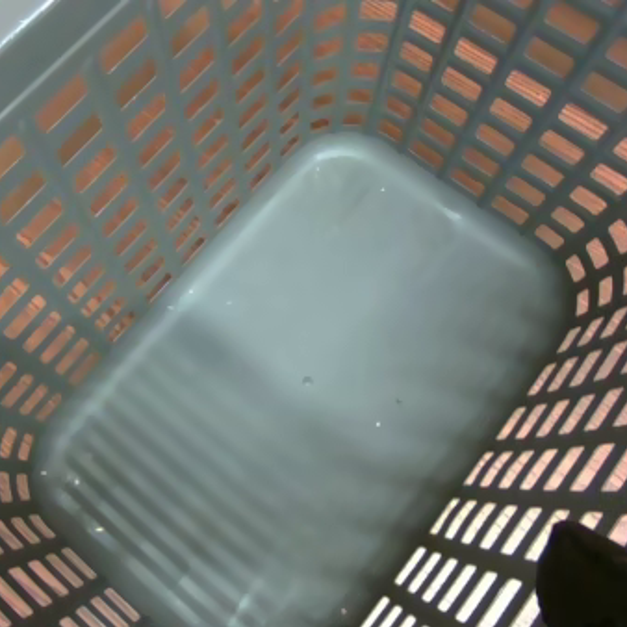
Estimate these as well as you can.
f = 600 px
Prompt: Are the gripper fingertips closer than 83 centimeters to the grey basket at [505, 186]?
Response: yes

